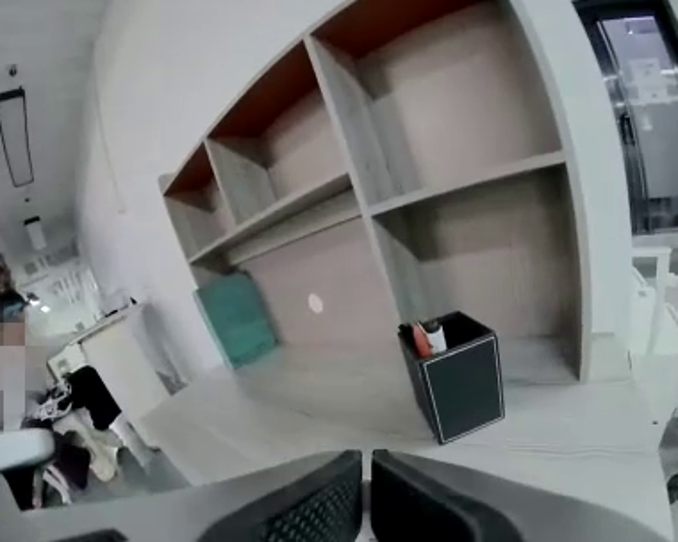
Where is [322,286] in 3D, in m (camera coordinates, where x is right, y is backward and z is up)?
(-0.041, -0.643, -0.035)

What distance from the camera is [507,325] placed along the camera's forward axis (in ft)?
1.331

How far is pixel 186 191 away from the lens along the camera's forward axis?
0.774 m

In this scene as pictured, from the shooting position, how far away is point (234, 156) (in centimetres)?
57.5

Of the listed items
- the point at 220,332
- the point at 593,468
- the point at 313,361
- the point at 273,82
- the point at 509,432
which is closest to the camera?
the point at 593,468

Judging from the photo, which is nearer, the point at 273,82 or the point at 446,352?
the point at 446,352

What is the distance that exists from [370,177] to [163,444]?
0.635 metres

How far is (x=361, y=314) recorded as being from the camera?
59.7 centimetres

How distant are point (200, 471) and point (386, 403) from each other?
12.44 inches

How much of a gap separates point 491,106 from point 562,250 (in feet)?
0.775

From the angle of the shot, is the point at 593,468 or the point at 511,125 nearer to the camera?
the point at 593,468

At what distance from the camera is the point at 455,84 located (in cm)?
35.6

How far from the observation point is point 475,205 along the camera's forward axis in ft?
1.293

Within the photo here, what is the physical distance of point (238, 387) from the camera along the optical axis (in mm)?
595

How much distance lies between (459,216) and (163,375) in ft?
9.261

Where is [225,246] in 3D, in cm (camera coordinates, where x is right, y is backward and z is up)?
(-30.9, -72.7, 7.1)

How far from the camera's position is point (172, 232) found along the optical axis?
1.060m

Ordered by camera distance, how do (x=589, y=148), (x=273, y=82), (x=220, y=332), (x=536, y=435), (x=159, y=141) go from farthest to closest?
(x=159, y=141), (x=220, y=332), (x=273, y=82), (x=589, y=148), (x=536, y=435)

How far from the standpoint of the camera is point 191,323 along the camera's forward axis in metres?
1.242

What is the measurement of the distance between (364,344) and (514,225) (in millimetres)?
394

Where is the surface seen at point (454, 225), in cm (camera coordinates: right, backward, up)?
(18.6, -42.3, 7.9)

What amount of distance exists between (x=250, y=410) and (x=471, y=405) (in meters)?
0.416

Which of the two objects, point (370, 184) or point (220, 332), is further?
point (220, 332)
